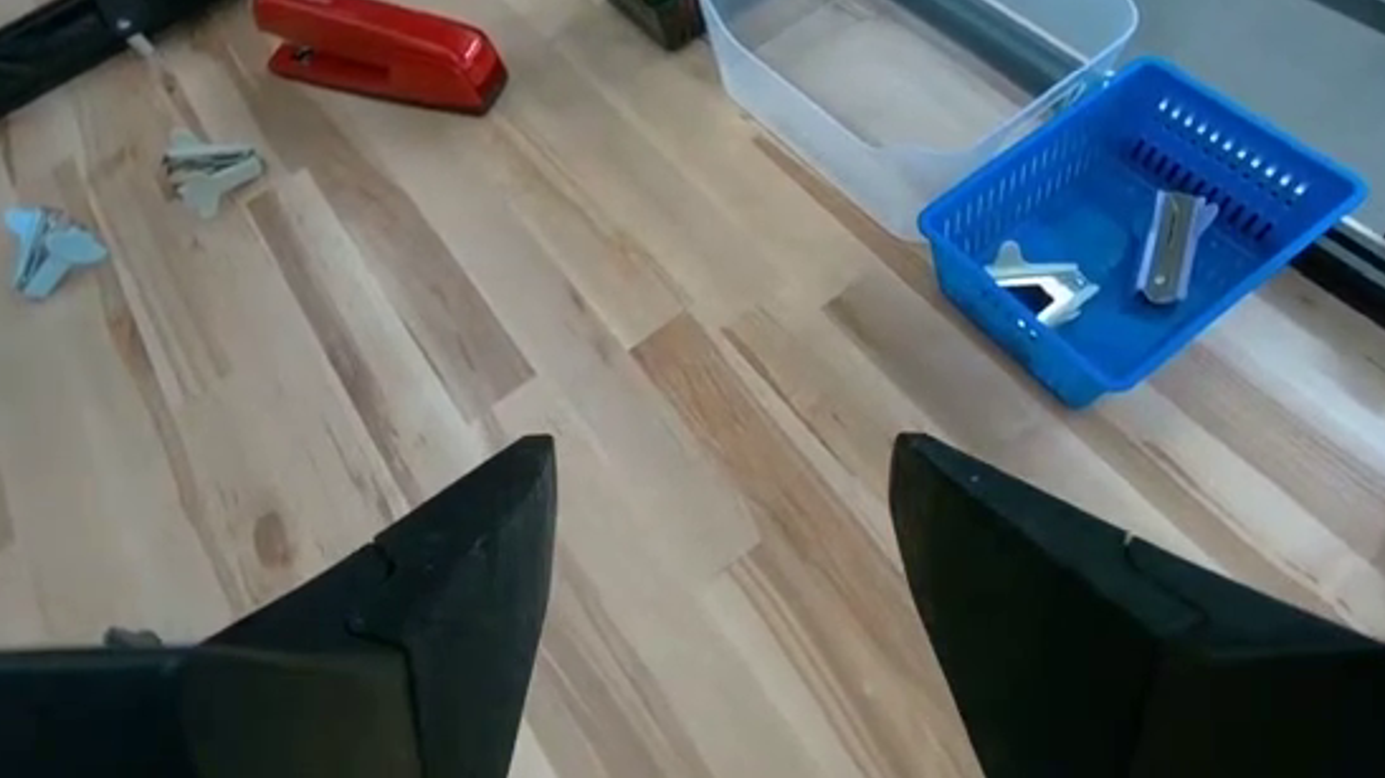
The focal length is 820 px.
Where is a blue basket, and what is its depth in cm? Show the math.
Pixel: (1153, 135)
Edges: (988, 331), (1252, 117)
Size in pixels = sqrt((1252 - 988)^2 + (331 - 117)^2) = 340 px
Real size: about 15.4 cm
Distance = focal length * real size / size in pixels = 820 * 15.4 / 340 = 37.1 cm
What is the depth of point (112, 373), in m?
0.475
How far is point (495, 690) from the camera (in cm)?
7.8
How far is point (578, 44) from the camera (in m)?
0.550
